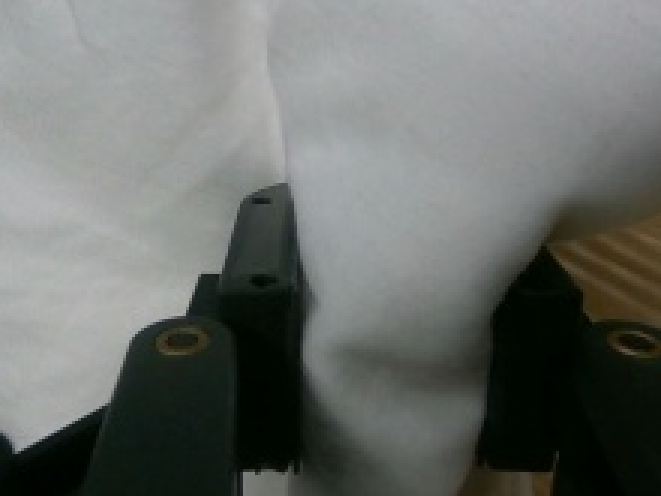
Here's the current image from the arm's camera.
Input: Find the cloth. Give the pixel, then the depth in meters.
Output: (392, 302), 0.070m
